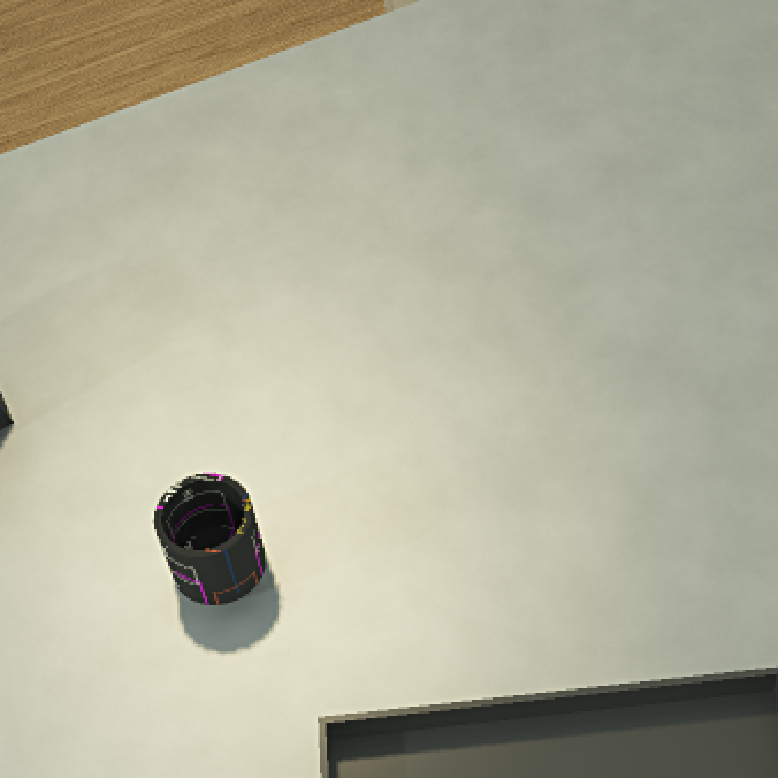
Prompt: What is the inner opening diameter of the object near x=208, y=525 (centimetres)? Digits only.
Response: 5

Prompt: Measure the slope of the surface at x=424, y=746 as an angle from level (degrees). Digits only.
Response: 0

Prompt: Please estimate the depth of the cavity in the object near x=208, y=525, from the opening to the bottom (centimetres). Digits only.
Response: 5

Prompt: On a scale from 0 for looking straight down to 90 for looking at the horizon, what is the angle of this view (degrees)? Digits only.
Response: 38

